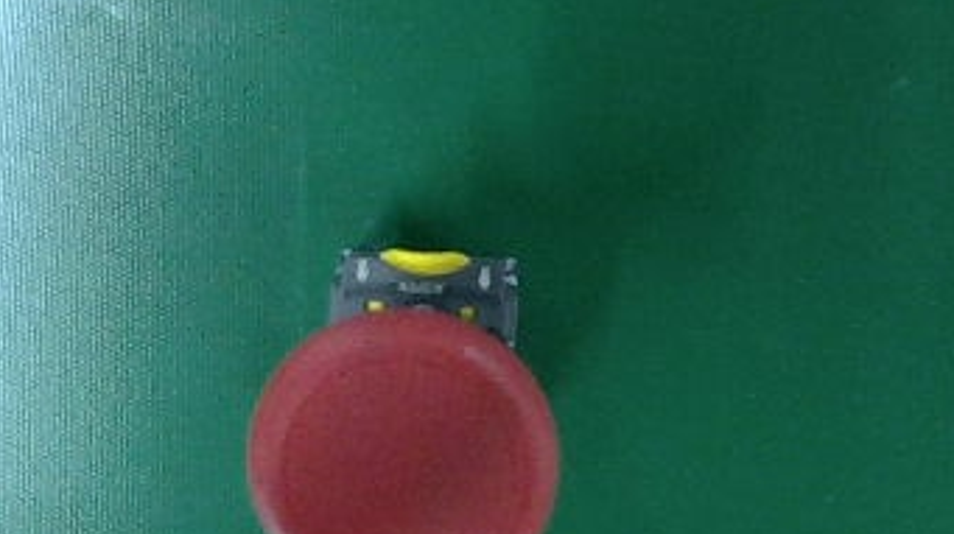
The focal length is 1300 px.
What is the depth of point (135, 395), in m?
0.24
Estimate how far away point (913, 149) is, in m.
0.22
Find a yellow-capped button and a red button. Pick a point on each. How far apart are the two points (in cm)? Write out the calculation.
Yellow-capped button: at (412, 261), depth ≈ 22.0 cm
Red button: at (401, 437), depth ≈ 17.8 cm
Gap across the image ≈ 2.6 cm
Depth gap = 22.0 - 17.8 = 4.2 cm
Distance = √(gap across the image² + depth gap²) = √(2.6² + 4.2²) = 4.9 cm
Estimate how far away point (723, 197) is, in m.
0.23
